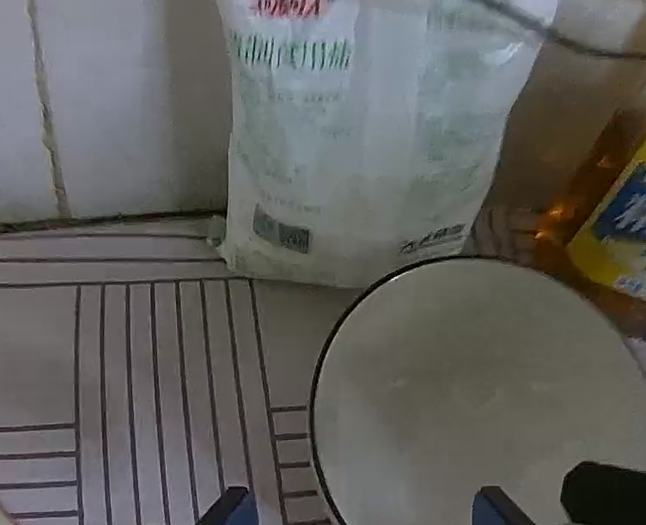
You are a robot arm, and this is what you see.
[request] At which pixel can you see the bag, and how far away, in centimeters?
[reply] (353, 120), 21.2 cm
